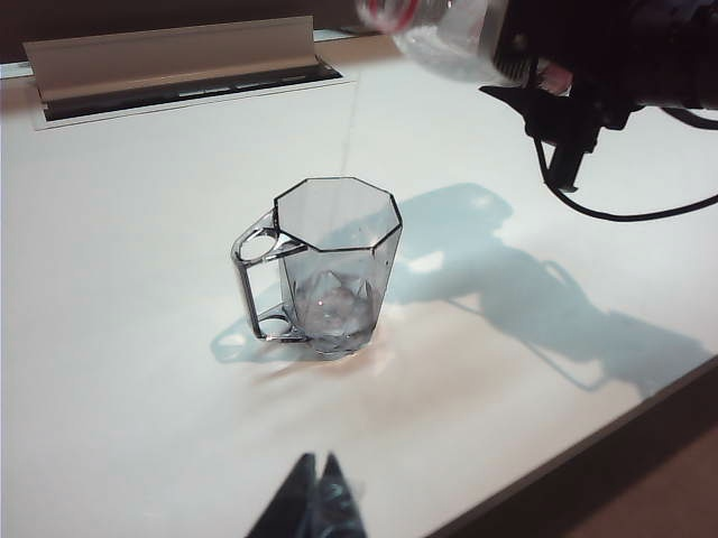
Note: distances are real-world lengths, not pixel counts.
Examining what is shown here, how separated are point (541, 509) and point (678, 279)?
233mm

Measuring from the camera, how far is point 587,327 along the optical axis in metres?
0.396

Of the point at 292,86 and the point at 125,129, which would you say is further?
the point at 292,86

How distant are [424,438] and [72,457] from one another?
8.07 inches

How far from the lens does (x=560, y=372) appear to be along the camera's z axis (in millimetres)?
362

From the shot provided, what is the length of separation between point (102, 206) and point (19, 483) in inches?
10.24

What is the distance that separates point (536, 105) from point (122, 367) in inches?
12.44

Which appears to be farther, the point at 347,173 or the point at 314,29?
the point at 314,29

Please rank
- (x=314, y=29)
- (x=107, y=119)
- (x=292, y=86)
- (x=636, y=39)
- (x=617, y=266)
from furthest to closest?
1. (x=314, y=29)
2. (x=292, y=86)
3. (x=107, y=119)
4. (x=617, y=266)
5. (x=636, y=39)

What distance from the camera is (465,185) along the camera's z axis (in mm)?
534

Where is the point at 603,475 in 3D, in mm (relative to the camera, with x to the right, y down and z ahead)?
(193, 170, 422)

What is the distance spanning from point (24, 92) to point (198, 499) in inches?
22.82

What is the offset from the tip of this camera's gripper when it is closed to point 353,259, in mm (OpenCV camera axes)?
(1, -44, 197)

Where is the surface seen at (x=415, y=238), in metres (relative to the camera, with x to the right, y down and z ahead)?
(0.043, -0.029, 0.463)

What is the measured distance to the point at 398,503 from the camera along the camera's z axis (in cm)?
28.5

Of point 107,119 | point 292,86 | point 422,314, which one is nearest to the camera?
point 422,314

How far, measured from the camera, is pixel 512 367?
362mm

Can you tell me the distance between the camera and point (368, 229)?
1.136ft

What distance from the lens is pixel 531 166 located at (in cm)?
57.5

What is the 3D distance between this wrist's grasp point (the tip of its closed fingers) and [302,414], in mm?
236

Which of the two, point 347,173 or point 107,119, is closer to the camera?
point 347,173

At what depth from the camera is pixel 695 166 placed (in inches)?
23.69

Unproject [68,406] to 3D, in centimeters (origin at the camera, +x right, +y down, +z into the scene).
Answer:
(-18.4, 8.4, 31.5)

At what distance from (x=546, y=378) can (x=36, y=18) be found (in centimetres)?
68.4

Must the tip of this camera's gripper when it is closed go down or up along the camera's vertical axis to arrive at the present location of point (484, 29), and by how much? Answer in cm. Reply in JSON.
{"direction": "up", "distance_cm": 17.2}

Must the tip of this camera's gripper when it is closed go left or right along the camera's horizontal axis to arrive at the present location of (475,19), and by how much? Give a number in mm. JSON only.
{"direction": "right", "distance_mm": 69}

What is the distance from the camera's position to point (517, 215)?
50.0 centimetres
